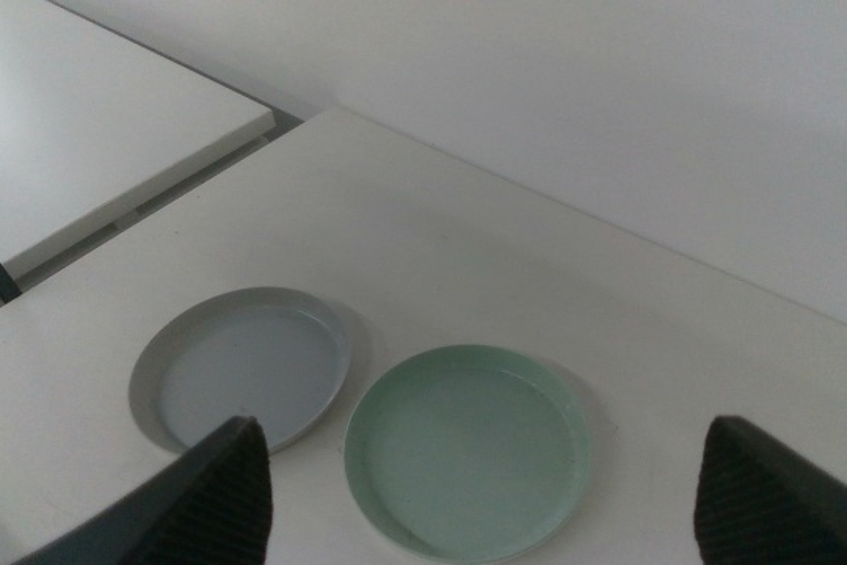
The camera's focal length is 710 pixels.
Operator: How far must I push the gripper forward so the fingertips line up with the green bowl at (466, 452)?
[a] 36.6 centimetres
[b] 25.1 centimetres
Robot: [a] 36.6 centimetres
